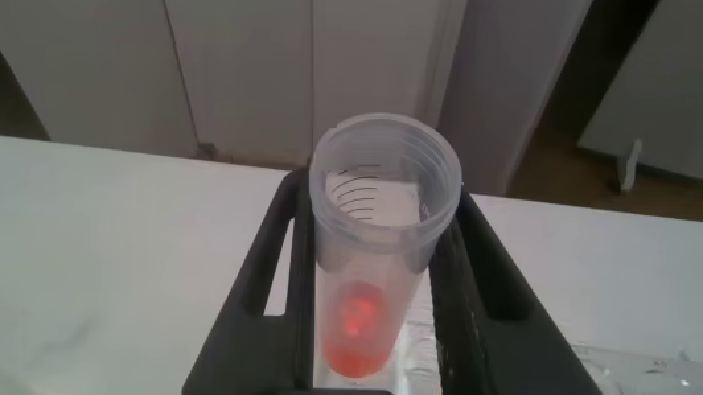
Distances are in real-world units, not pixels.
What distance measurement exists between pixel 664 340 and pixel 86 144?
1413mm

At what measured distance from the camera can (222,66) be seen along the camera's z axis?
3.980ft

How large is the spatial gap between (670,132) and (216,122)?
140.8cm

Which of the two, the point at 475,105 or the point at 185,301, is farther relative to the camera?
the point at 475,105

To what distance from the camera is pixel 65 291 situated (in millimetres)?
291

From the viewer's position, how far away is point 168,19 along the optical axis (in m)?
1.157

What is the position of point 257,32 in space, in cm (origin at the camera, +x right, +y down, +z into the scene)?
(-24.4, -42.6, 109.9)

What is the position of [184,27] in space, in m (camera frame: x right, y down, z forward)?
(-0.459, -0.468, 1.159)

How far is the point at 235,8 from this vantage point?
1.069m

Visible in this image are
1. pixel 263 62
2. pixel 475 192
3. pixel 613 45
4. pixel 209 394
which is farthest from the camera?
pixel 613 45

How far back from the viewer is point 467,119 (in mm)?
1133

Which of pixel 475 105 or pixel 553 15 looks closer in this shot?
pixel 553 15

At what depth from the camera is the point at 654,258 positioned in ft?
1.157

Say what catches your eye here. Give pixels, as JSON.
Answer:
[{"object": "red tube", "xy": [369, 256]}]

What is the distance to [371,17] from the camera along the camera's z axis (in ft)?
2.920

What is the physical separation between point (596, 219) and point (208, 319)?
1.073 feet

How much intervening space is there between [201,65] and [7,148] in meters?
0.925

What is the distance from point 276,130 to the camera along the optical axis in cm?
132.4
